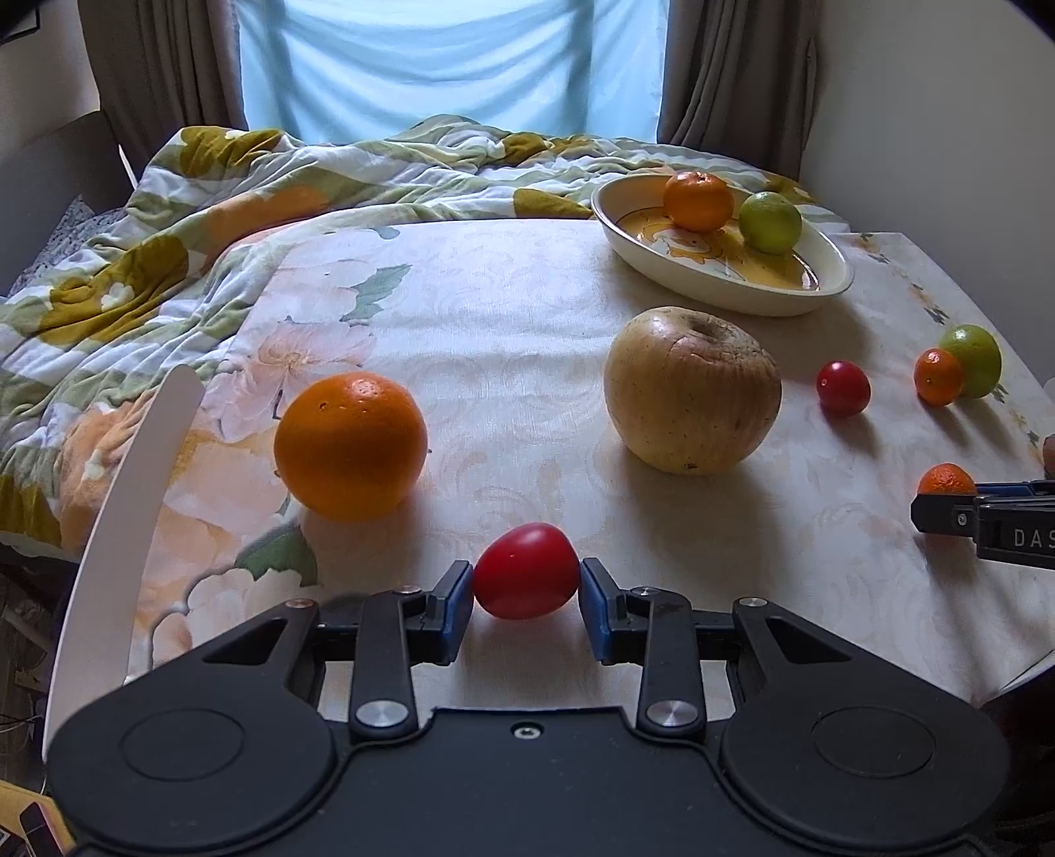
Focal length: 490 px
true width of the red tomato-like fruit at (525, 575): 3.2 centimetres
nearer to lens (the green fruit at (771, 224) / the pale apple): the pale apple
